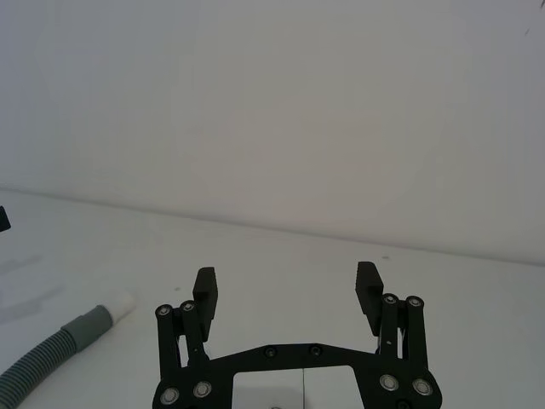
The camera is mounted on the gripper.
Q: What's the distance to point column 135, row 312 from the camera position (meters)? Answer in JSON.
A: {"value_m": 0.356}
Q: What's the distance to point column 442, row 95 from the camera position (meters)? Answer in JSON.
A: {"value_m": 0.422}
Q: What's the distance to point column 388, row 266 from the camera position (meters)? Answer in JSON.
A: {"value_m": 0.454}
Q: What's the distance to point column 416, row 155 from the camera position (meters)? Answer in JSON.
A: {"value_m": 0.459}
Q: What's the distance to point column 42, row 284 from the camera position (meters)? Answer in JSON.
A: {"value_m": 0.399}
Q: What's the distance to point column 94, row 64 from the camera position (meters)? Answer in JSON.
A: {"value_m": 0.491}
